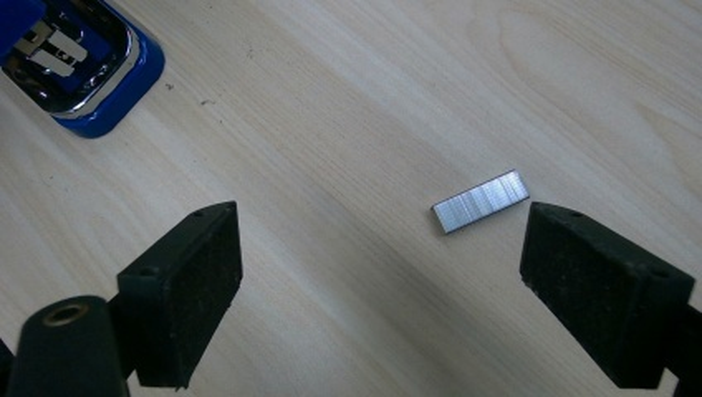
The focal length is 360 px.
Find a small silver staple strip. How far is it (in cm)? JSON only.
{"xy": [461, 210], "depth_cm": 14.0}
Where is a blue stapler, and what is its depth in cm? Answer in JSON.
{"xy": [81, 60], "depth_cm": 15.0}
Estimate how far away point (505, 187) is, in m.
0.141
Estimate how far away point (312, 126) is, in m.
0.160
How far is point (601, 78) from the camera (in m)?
0.151
